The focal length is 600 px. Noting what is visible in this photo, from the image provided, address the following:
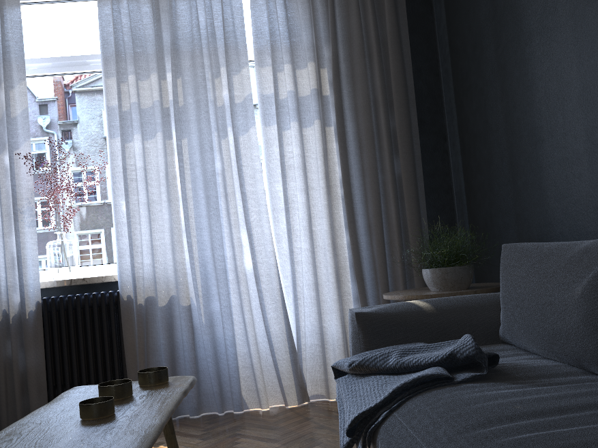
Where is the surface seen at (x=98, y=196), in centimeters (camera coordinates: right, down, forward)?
(-128, -18, 387)

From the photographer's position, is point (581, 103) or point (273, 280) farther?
point (273, 280)

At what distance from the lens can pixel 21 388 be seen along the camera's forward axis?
3.37 m

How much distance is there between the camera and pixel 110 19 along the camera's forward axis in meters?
3.57

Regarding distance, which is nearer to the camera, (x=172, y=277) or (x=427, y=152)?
(x=172, y=277)

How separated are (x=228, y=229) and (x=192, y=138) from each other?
22.5 inches

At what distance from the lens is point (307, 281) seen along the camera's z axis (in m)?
3.53

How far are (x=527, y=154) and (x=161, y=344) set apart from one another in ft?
7.12

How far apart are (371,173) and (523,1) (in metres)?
1.26

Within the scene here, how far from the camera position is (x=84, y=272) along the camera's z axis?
3.81 m

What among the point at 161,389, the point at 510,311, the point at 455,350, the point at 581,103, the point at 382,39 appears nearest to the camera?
the point at 161,389

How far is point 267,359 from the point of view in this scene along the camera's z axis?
11.3 feet

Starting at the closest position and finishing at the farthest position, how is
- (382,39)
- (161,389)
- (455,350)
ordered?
(161,389) < (455,350) < (382,39)

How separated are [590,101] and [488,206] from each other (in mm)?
1124

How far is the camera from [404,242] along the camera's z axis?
3.59 m

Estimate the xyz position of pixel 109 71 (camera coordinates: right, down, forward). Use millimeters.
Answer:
(-1099, -884, 3536)

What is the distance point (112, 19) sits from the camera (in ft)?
11.6

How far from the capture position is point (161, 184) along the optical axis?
138 inches

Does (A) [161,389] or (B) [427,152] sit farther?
(B) [427,152]

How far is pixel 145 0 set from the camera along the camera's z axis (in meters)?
3.59

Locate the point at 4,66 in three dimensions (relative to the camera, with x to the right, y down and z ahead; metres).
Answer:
(-1.67, -0.90, 3.47)

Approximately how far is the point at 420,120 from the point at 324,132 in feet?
2.21

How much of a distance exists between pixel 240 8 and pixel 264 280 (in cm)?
163
